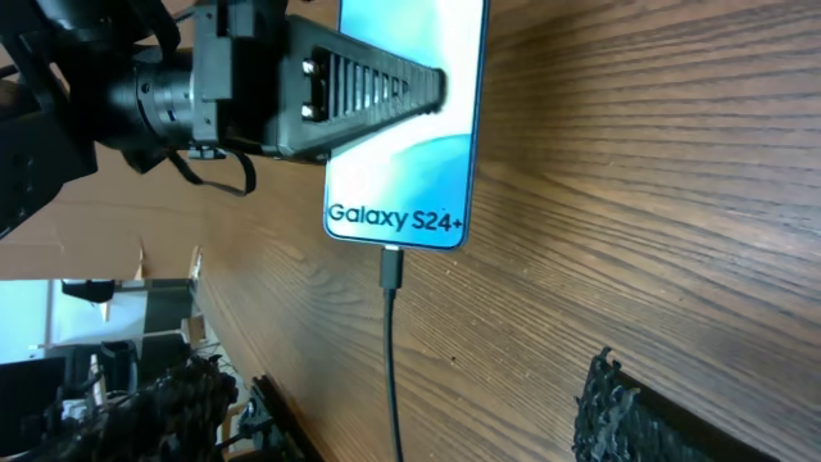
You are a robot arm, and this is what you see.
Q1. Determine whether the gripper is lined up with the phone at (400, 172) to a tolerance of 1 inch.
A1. yes

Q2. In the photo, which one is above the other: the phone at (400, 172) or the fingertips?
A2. the phone at (400, 172)

